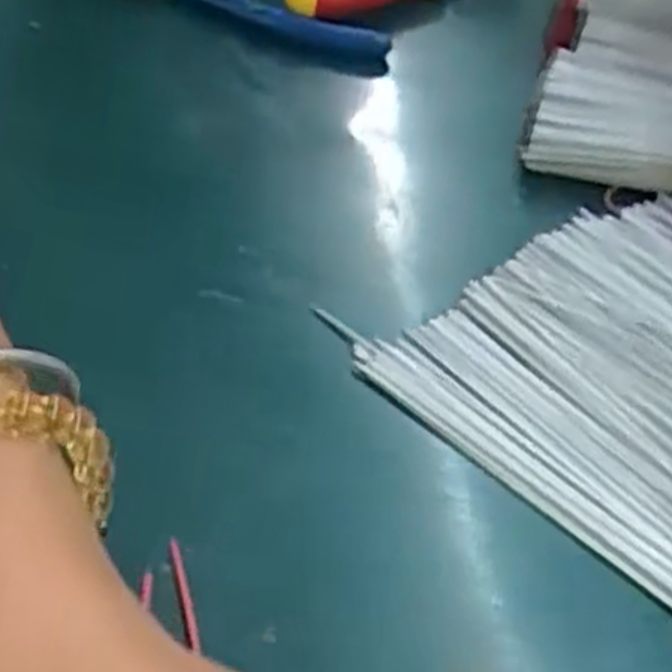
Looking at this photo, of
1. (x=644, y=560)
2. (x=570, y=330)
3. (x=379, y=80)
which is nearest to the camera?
(x=644, y=560)

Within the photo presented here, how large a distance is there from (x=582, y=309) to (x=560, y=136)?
0.087m

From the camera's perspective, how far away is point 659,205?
13.98 inches

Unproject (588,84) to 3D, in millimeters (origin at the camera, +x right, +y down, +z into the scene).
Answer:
(90, -89, 367)

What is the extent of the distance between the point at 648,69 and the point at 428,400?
0.521ft

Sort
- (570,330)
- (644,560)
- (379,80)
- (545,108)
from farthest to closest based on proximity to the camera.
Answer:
(379,80), (545,108), (570,330), (644,560)

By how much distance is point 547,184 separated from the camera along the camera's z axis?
37.3cm

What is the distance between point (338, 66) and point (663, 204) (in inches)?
5.79

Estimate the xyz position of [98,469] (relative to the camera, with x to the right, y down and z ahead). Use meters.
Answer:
(-0.049, 0.028, 0.212)

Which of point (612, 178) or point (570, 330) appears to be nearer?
point (570, 330)

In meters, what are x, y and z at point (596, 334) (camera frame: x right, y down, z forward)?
(0.074, 0.000, 0.296)

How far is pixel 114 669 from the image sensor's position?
0.508 feet

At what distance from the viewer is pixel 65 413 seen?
0.198m

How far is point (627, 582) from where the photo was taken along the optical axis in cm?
25.6

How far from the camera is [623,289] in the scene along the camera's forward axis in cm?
30.3

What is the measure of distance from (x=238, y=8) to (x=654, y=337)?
24.8cm

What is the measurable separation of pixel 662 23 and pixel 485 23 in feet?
0.313

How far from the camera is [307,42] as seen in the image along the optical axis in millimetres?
430

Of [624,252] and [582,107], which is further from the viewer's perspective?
[582,107]

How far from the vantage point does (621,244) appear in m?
0.325

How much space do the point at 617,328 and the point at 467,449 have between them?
5.5cm

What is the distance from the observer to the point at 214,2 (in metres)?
0.450

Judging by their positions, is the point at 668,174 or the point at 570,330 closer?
the point at 570,330
